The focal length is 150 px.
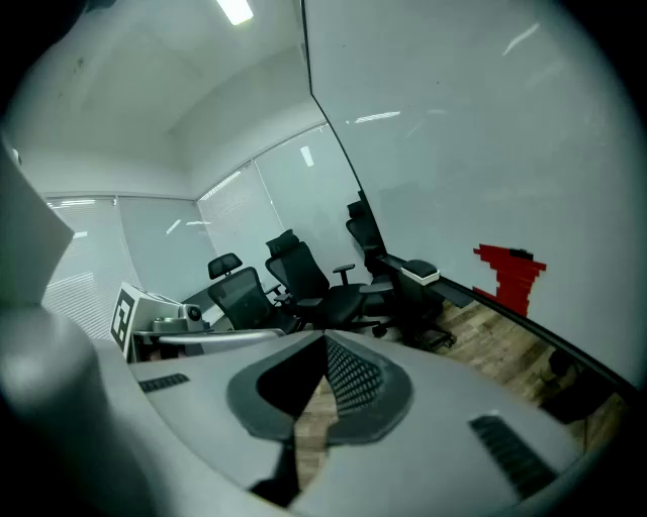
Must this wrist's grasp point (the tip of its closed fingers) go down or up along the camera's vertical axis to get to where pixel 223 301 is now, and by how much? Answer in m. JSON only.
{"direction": "down", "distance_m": 0.301}

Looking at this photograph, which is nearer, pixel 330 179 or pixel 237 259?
pixel 237 259

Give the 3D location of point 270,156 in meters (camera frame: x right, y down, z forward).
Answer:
(-0.580, -1.082, 1.430)

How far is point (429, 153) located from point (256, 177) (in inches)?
67.86

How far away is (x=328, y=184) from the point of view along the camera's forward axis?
4.815 feet

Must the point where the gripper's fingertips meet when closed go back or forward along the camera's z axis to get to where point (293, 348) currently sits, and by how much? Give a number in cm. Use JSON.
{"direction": "back", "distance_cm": 2.7}

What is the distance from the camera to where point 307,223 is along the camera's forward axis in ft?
5.11

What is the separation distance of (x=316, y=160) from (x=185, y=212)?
1578mm

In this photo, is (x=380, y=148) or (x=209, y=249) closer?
(x=380, y=148)

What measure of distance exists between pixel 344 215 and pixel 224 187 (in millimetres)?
1411

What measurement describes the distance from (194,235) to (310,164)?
1508 mm

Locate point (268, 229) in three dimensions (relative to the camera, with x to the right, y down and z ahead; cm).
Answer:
(-60.8, -28.4, 159.8)

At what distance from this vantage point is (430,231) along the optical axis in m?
0.29

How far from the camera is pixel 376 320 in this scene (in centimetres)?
116.8

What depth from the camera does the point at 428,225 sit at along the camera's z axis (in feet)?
0.94

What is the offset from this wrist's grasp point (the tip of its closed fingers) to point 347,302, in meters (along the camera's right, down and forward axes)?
(0.169, 0.275, 0.925)

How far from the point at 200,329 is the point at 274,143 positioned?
1837 mm

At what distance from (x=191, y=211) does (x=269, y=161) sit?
109.7 cm

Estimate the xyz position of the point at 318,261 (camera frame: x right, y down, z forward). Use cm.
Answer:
(-5.4, 5.7, 162.2)

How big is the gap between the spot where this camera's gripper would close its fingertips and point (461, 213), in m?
0.26

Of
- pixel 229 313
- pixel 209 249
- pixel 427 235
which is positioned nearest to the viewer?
pixel 427 235

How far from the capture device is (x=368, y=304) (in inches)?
34.41

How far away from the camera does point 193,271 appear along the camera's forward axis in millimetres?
1274

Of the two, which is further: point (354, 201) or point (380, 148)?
point (354, 201)

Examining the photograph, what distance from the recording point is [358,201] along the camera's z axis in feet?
4.78

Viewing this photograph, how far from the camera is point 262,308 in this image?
1.21 metres

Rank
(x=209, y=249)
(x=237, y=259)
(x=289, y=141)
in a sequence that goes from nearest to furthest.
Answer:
(x=237, y=259) < (x=289, y=141) < (x=209, y=249)
